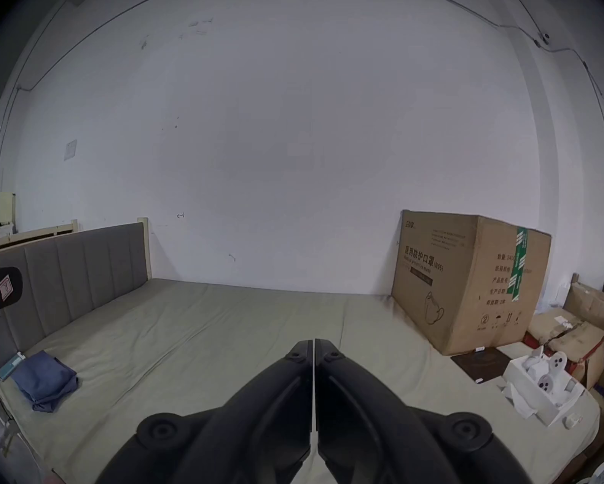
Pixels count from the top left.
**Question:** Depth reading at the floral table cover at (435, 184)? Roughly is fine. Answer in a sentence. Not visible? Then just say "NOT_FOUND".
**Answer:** NOT_FOUND

**Question:** Find the large cardboard box. Give the pixel, then the depth in cm. Not visible? Then just say "NOT_FOUND".
**Answer:** (468, 277), 54 cm

**Question:** Guess how far the spot at (466, 175) is from the lens. Roughly is fine. Answer in a sentence.
**Answer:** It's about 103 cm away.

**Question:** How far back from the lens is the spot at (201, 360)? Roughly is fine. Tell me briefly.
**Answer:** 53 cm.

